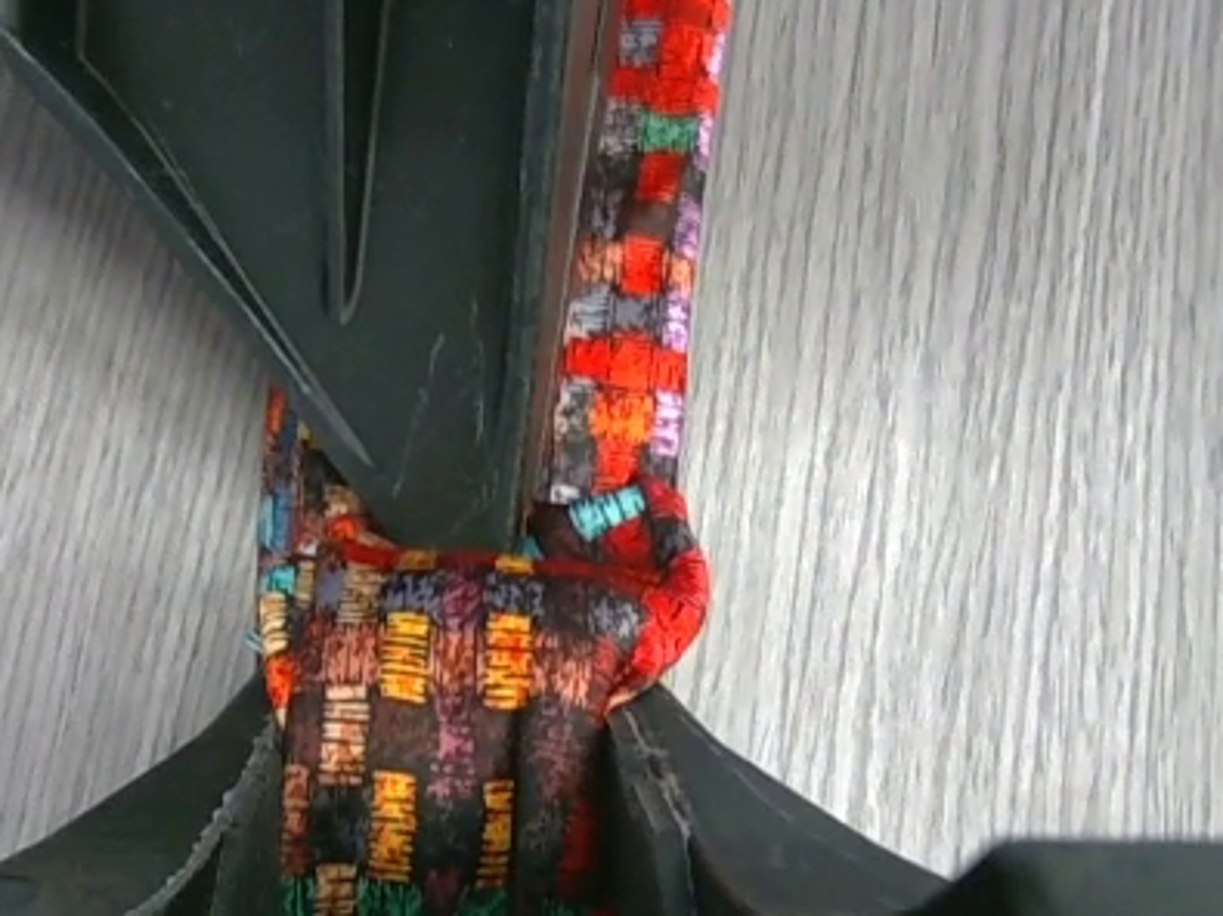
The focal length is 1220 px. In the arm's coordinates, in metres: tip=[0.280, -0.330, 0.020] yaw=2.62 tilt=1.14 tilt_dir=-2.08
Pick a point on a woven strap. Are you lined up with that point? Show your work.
Woven strap: pixel (444, 685)
Where the gripper would land if lowered vertically: (464, 669)
Offset right in the picture: about -0.001 m
Offset up in the picture: about -0.005 m
Picture right, in the arm's axes = (cos(yaw), sin(yaw)) = (cos(2.62), sin(2.62)) = (-0.867, 0.498)
Picture up, in the arm's axes = (-sin(yaw), cos(yaw)) = (-0.498, -0.867)
Move = offset right * picture right + offset up * picture up = -0.001 * (-0.867, 0.498) + (-0.005) * (-0.498, -0.867) = (0.003, 0.004) m
Target = tip + move = (0.280, -0.330) + (0.003, 0.004) = (0.283, -0.326) m
Length of the move = sqrt(0.003^2 + 0.004^2) = 0.005 m
Lined up (within 0.02 m)? 0.005 < 0.02, so yes
